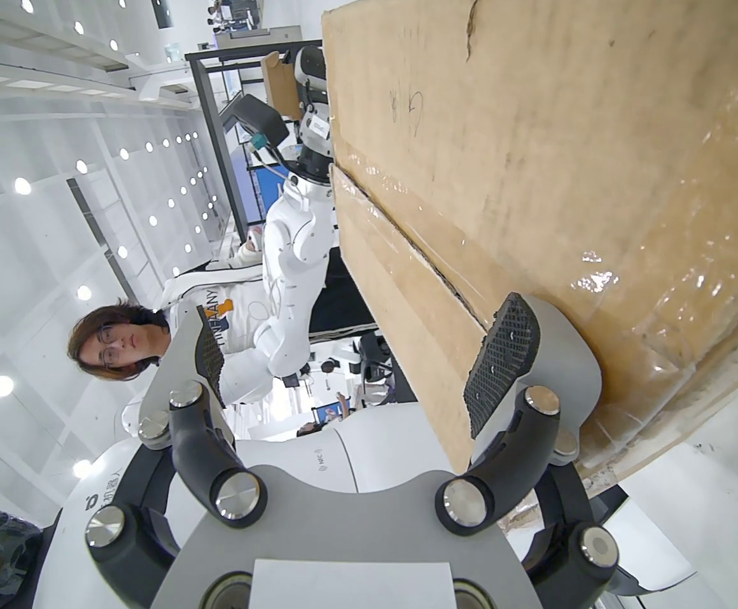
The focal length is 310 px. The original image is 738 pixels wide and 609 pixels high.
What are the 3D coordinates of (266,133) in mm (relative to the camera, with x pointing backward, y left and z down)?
(-320, 117, -188)

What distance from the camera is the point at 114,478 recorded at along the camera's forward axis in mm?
386

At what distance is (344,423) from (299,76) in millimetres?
537

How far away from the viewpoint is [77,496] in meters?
0.38

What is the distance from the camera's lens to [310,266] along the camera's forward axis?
1.616 ft

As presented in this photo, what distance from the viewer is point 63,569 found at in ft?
1.05

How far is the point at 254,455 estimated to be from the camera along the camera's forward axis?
0.48m

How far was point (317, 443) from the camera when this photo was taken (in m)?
0.50

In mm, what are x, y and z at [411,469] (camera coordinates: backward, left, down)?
(-455, -59, 244)

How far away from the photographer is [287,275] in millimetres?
476

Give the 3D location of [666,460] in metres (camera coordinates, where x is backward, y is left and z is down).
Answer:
(-0.214, -0.220, 0.116)

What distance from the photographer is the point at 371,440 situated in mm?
494

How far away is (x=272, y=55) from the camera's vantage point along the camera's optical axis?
1.09 meters
